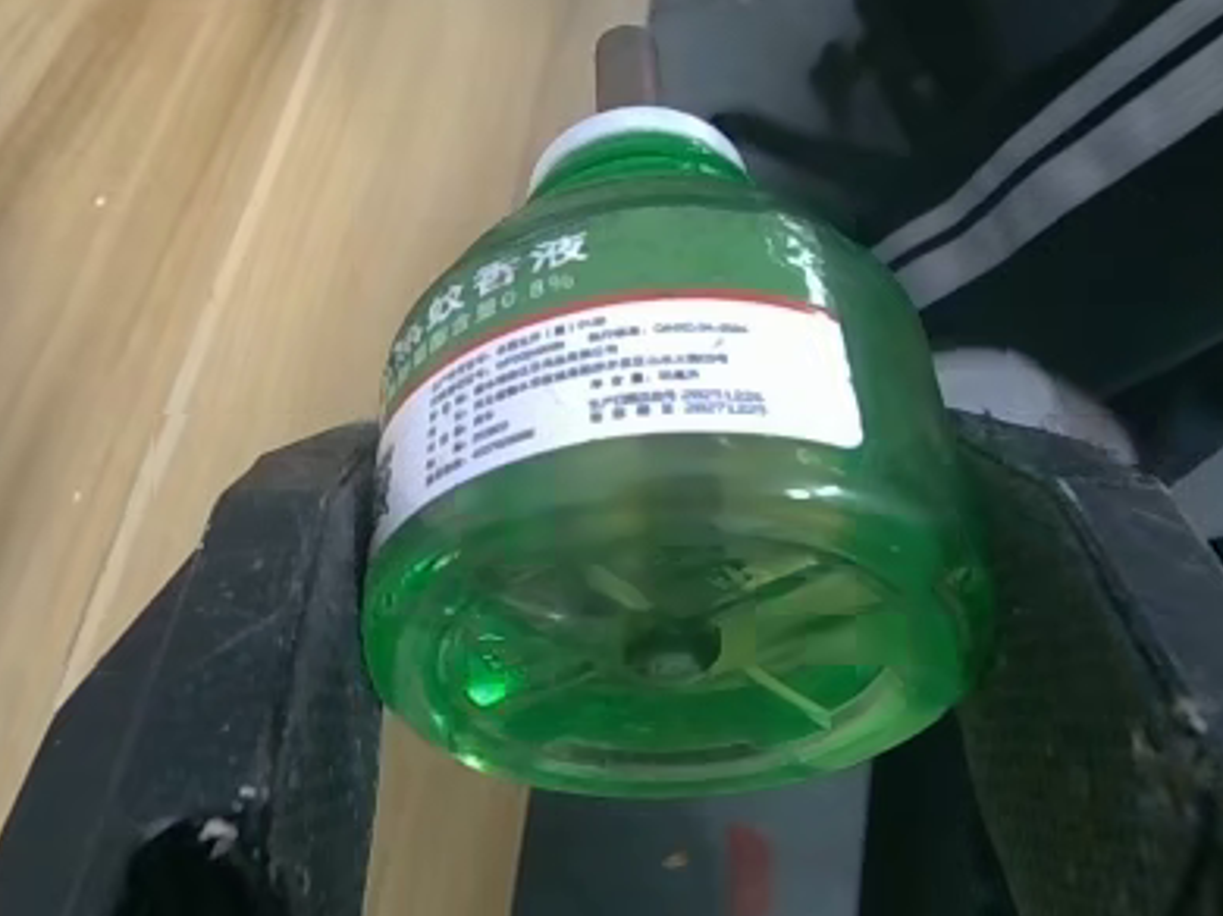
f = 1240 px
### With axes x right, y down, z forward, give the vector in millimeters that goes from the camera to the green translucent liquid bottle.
(7, 12, 75)

